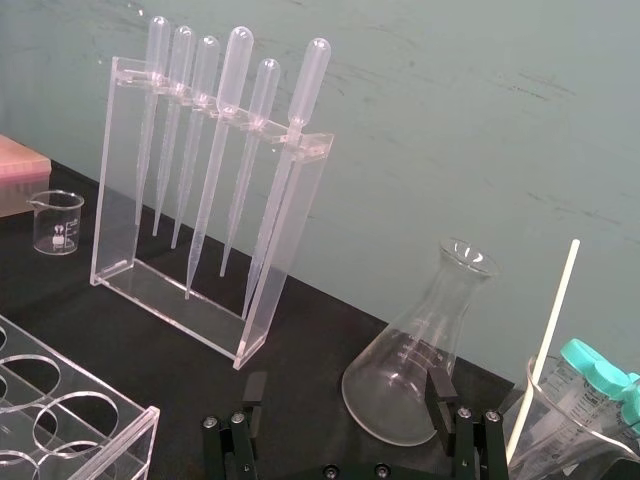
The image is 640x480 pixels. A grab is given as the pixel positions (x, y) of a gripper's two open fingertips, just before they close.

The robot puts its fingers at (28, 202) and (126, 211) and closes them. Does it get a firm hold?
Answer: No

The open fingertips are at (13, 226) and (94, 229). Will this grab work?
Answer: Yes

